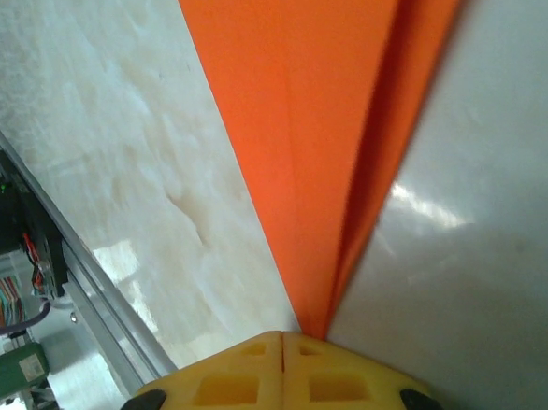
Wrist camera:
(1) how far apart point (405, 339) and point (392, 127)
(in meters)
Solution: Looks like 0.039 meters.
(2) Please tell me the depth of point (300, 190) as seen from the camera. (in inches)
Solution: Point (300, 190) sits about 3.1 inches away.
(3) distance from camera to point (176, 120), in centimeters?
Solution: It's 10.9 centimeters away.
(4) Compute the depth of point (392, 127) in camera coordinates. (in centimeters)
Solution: Depth: 5.9 centimeters.
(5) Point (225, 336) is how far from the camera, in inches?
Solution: Close to 4.7 inches.
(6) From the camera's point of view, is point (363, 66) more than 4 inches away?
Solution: no
